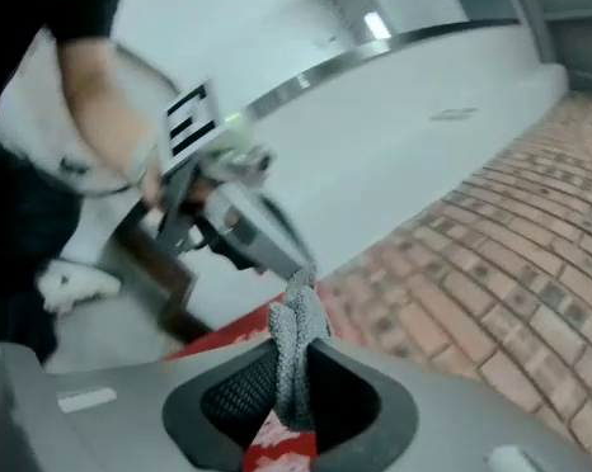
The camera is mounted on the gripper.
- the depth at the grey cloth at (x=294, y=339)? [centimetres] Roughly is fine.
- Roughly 9 cm
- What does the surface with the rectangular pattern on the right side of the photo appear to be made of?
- It appears to be made of reddish-brown bricks, or of a material printed to resemble them.
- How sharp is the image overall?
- The image is rather blurry, particularly around the person and the handheld device on the left.
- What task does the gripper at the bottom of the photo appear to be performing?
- Holding a piece of fabric
